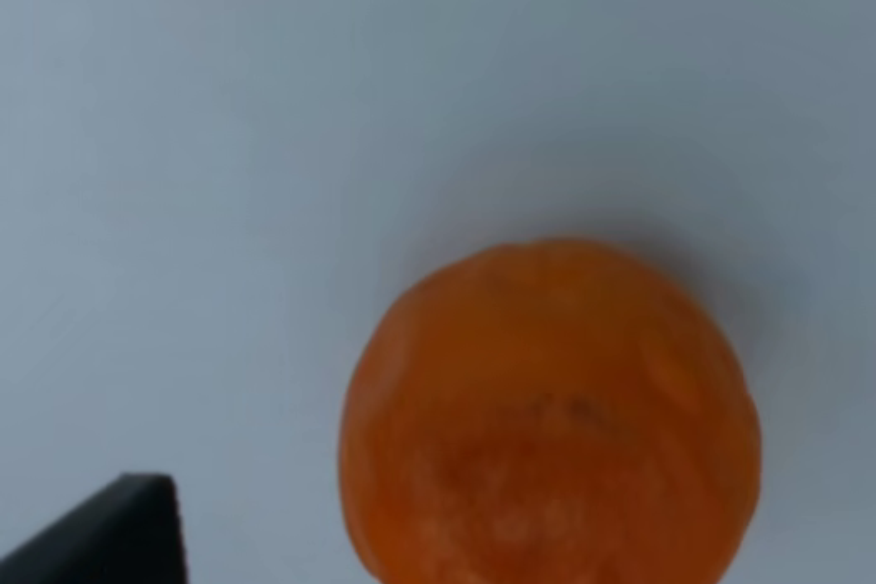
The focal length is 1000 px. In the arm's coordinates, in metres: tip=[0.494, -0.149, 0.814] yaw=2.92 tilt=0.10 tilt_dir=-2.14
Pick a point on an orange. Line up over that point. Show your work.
Orange: pixel (551, 445)
Spot straight below the gripper: (546, 386)
Offset right in the image ≈ 0.000 m
Offset up in the image ≈ -0.008 m
Image right, in the arm's axes = (cos(yaw), sin(yaw)) = (cos(2.92), sin(2.92)) = (-0.976, 0.220)
Image up, in the arm's axes = (-sin(yaw), cos(yaw)) = (-0.220, -0.976)
Move = offset right * image right + offset up * image up = 0.000 * (-0.976, 0.220) + (-0.008) * (-0.220, -0.976) = (0.002, 0.008) m
Target = tip + move = (0.494, -0.149) + (0.002, 0.008) = (0.496, -0.141) m
Length of the move = sqrt(0.002^2 + 0.008^2) = 0.008 m
Lined up before the move (within 0.02 m)? 0.008 < 0.02, so yes
